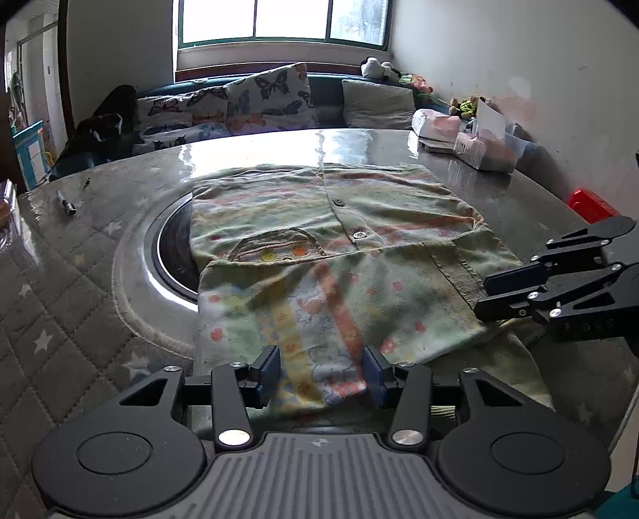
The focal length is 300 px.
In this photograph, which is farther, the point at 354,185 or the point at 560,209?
the point at 560,209

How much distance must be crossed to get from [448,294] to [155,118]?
1.87 m

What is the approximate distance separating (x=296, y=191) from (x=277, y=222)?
77 mm

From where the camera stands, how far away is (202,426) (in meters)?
0.13

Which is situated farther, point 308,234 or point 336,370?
point 308,234

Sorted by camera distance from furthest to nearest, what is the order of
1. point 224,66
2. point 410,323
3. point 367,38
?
point 367,38 > point 224,66 > point 410,323

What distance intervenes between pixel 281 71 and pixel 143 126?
930 millimetres

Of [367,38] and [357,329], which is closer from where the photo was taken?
[357,329]

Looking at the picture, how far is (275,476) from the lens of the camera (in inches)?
1.88

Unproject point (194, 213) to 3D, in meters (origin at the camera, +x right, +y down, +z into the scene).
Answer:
(-0.137, -0.072, 0.293)

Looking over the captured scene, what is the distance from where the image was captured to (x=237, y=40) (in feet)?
6.29

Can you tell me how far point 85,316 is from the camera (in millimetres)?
186

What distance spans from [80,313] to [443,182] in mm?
493

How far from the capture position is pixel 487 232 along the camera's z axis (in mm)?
280

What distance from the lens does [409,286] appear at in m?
0.21

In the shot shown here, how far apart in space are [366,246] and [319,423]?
0.17 metres

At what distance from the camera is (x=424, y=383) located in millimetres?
88

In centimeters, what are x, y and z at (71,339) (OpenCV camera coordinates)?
(-19.8, 4.6, 16.8)

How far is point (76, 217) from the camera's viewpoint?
29.6cm

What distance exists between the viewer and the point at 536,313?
0.472ft

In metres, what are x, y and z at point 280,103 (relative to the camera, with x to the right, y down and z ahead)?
(-0.263, -1.128, 1.635)

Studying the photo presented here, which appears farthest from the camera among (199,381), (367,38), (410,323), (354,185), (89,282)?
(367,38)

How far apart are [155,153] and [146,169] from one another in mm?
84
